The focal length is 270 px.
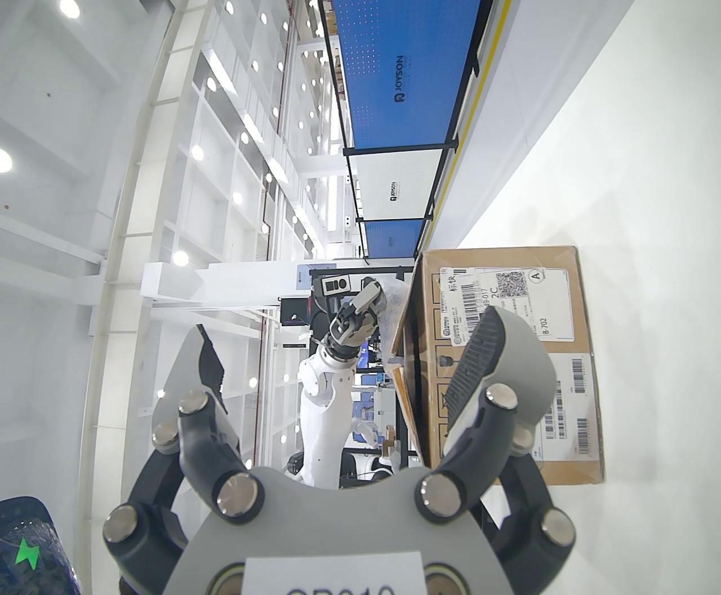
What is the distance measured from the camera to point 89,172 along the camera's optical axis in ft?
9.681

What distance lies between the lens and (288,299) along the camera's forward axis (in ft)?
11.381

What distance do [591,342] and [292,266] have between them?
3.516 meters

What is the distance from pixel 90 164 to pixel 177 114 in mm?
1234

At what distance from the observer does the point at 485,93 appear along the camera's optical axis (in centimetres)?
200.9

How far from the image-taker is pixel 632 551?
19.7 cm

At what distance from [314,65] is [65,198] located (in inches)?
238.54

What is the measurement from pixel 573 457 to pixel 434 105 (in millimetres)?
2819

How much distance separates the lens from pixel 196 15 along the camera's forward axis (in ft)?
12.461

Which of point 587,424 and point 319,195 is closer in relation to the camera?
point 587,424

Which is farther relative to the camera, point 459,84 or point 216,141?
point 216,141

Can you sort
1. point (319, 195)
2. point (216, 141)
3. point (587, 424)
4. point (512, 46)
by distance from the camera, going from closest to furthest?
point (587, 424) → point (512, 46) → point (216, 141) → point (319, 195)

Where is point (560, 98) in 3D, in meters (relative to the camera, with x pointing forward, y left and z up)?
(1.144, -0.923, 0.889)

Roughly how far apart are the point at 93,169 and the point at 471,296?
14.582ft

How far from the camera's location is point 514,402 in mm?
68

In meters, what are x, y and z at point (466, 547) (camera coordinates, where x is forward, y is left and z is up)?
(0.049, -0.020, -0.047)

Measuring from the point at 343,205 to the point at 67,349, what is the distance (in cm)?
493.4

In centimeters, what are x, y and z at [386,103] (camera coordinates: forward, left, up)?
(233.0, -26.3, 167.9)

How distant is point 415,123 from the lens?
2518mm

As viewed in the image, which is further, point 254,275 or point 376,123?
point 254,275

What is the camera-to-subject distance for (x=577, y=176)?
0.869 ft

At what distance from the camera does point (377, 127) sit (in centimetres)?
256.4

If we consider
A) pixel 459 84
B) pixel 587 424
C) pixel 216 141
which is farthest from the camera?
pixel 216 141
